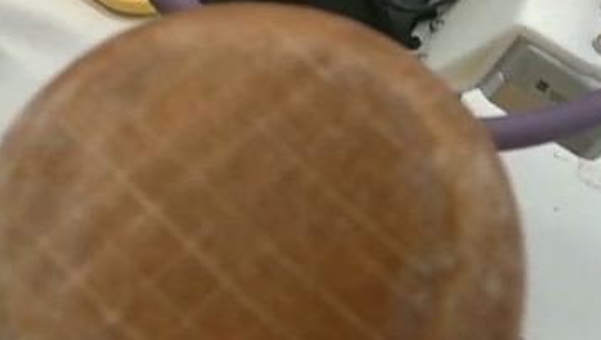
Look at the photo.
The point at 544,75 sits 8 inches from the camera.
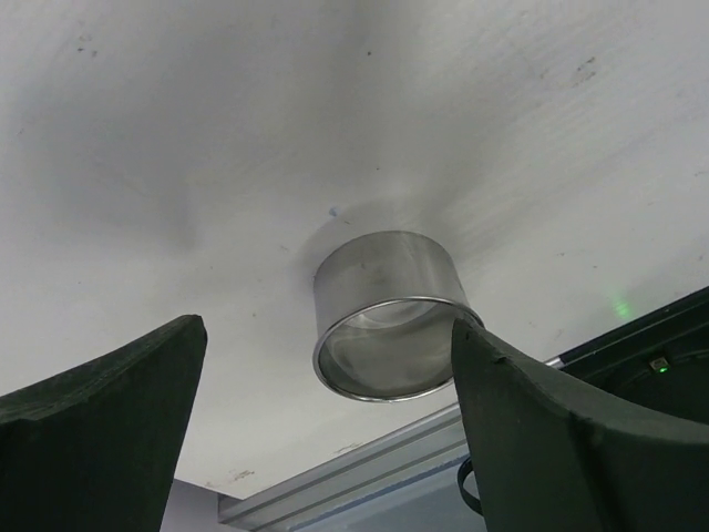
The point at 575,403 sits 3 inches from the camera.
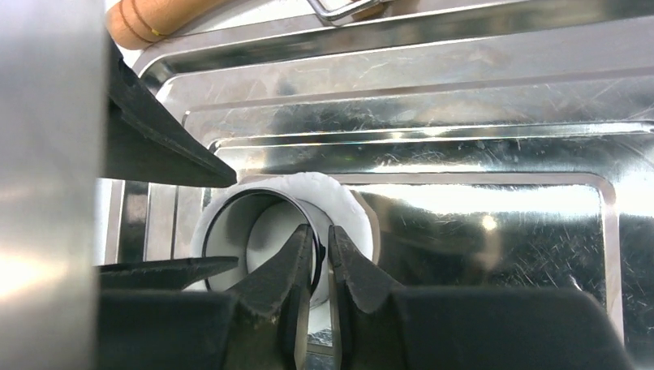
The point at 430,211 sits 6 inches from the camera.
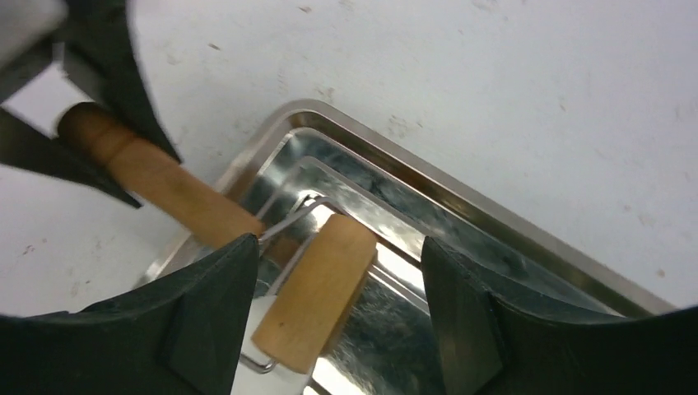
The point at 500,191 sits 10 inches from the camera.
